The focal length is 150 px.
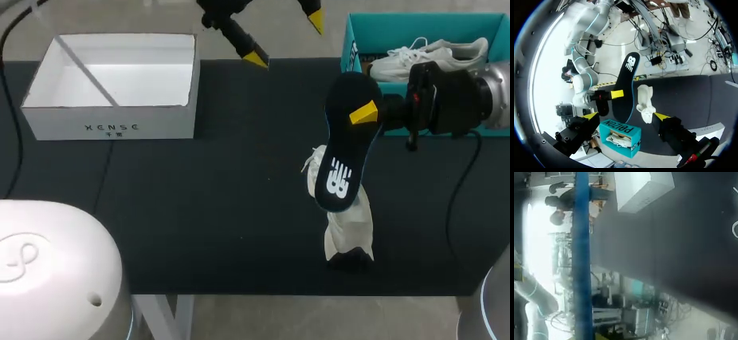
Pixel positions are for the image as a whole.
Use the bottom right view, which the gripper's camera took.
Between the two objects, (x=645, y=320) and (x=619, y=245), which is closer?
(x=619, y=245)

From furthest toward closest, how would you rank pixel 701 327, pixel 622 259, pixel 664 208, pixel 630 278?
pixel 701 327 > pixel 622 259 > pixel 630 278 > pixel 664 208

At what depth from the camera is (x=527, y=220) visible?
12.948 feet

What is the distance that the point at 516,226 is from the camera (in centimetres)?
380.4

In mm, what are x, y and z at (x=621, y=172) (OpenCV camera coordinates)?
(2, -503, 811)

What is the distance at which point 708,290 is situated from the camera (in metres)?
0.376

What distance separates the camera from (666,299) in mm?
1806

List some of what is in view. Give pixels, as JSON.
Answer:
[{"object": "insole", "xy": [581, 270]}]

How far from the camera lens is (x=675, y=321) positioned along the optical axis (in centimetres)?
158.8

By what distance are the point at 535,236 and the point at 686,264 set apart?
4648 millimetres

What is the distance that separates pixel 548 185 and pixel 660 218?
5031mm

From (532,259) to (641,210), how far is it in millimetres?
4297

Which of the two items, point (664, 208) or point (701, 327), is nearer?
point (664, 208)

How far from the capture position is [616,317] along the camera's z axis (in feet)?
7.024

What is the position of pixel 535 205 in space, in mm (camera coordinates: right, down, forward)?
(-2814, -1786, 4089)

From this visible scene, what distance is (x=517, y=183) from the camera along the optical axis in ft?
12.395

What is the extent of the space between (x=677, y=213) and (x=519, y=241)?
478.3 centimetres

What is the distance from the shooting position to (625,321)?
1.976 metres
